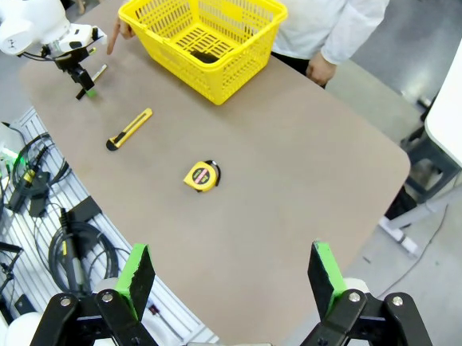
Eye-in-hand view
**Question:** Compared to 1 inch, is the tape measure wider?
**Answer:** yes

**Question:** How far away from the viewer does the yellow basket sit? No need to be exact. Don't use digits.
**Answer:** thirty-one inches

